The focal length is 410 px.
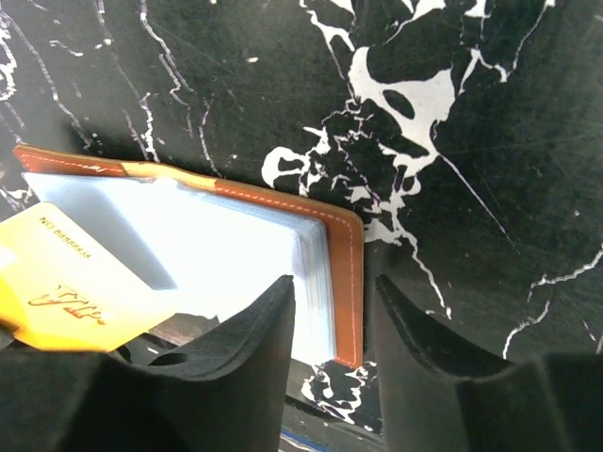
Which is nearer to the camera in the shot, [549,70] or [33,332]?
[549,70]

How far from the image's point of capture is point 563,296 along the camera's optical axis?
4.73 inches

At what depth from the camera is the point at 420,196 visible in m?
0.12

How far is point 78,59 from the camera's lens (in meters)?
0.15

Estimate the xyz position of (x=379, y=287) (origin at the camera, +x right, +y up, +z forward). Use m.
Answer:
(0.025, -0.020, 0.128)

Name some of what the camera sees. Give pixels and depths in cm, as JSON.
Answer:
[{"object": "yellow card", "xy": [50, 282], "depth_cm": 17.7}]

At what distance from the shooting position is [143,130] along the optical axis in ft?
0.52

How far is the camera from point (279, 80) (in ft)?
0.38

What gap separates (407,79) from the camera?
0.10 metres

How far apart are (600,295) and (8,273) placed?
20.9 cm

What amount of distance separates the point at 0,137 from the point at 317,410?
0.26m

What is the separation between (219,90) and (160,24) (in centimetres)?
2.4

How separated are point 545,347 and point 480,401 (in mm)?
120

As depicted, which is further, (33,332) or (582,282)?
(33,332)

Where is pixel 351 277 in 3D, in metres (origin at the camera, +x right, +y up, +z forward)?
(0.019, -0.019, 0.154)

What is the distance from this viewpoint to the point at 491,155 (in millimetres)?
101

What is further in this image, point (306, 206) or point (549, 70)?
point (306, 206)

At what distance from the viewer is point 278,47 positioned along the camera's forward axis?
4.30 inches
